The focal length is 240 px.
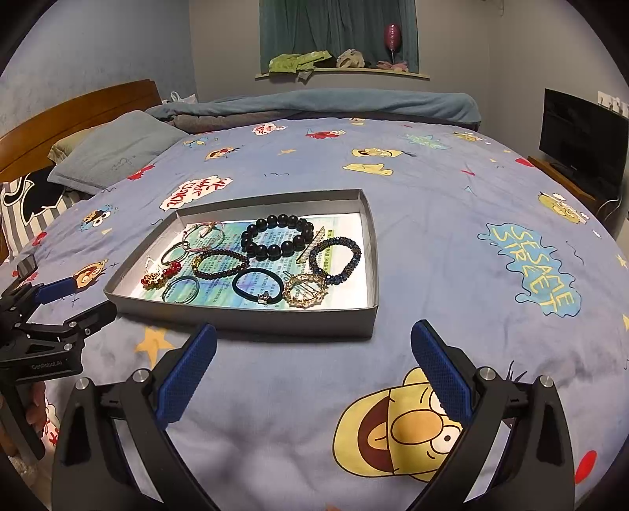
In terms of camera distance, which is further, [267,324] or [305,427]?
[267,324]

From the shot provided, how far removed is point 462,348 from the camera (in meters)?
0.149

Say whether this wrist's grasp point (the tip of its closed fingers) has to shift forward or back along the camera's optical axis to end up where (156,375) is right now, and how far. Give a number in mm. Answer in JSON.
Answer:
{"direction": "back", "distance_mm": 66}

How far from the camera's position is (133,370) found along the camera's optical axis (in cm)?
17.1

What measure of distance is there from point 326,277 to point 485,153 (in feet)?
2.307

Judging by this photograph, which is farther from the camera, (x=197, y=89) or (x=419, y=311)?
(x=197, y=89)

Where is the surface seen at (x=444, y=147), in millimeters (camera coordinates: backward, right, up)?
(-579, 391, 326)

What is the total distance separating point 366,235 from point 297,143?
53.5 centimetres

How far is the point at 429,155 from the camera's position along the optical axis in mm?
510

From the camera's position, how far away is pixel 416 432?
0.402ft

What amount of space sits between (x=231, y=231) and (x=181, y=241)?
0.082m

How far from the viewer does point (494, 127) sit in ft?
5.447

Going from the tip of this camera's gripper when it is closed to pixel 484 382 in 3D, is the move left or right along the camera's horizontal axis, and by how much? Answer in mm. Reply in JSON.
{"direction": "right", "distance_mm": 56}

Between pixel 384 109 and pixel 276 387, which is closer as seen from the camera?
pixel 276 387

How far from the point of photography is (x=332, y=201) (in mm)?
307

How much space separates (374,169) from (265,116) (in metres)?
0.851

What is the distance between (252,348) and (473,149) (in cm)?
79.4

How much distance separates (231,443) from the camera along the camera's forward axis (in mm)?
136

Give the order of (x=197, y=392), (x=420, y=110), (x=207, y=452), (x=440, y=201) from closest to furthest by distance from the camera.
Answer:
(x=207, y=452) → (x=197, y=392) → (x=440, y=201) → (x=420, y=110)

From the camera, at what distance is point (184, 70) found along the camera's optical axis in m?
1.531

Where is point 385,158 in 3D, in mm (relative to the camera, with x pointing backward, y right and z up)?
(-500, 168, 228)

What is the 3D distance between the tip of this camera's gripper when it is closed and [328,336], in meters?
0.053

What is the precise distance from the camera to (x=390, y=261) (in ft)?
0.777

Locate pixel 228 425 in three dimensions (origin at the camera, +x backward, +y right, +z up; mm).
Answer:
(-144, -63, -127)

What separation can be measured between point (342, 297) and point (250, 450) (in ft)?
0.488

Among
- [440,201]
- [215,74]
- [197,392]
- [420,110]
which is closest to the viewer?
[197,392]

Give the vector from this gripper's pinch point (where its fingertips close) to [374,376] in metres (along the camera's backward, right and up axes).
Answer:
(-0.020, 0.043, -0.046)
